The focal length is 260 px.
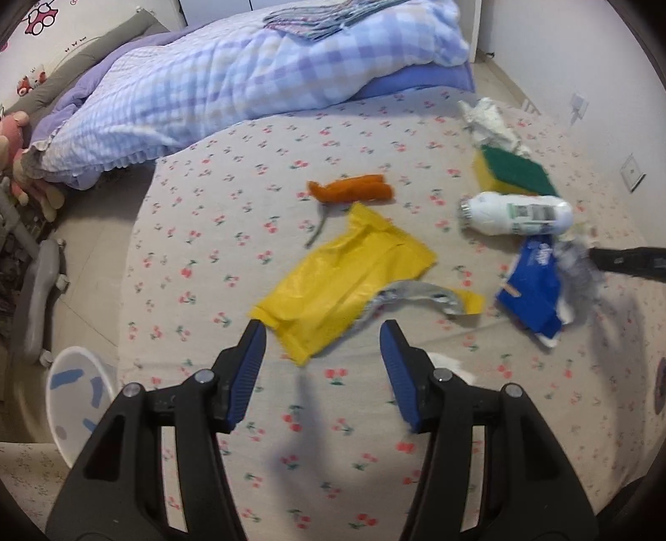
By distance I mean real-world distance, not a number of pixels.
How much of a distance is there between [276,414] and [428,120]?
13.60 inches

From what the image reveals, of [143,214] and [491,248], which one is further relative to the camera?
[143,214]

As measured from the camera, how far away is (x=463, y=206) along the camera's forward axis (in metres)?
0.183

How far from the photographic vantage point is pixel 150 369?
0.169 metres

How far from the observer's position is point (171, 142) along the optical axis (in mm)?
394

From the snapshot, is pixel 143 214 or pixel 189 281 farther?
pixel 143 214

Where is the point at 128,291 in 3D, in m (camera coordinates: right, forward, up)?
(-0.219, 0.213, -0.025)

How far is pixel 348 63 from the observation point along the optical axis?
227 millimetres

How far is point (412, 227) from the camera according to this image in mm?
204

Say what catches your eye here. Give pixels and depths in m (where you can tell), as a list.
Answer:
- torn foil strip (417, 294): 0.170 m
- yellow wrapper (341, 275): 0.172 m
- checked quilt (232, 78): 0.290 m
- orange peel (354, 189): 0.210 m
- white bin (78, 396)

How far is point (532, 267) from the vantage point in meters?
0.152

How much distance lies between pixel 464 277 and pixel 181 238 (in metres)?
0.260

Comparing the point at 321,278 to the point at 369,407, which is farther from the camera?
the point at 321,278

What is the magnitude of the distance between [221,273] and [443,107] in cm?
34.0

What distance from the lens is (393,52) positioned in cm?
21.1

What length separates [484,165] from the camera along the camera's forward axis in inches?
7.92

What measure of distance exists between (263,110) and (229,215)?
187 mm

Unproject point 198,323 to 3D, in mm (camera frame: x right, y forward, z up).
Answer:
(-106, 182, -43)
